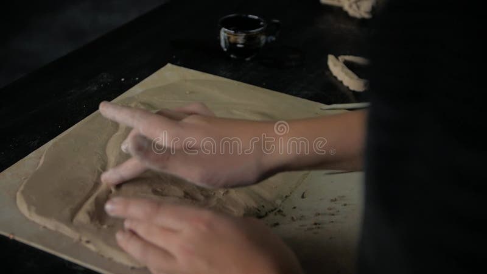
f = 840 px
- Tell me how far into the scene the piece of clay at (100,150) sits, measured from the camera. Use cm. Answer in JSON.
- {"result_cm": 88.5}
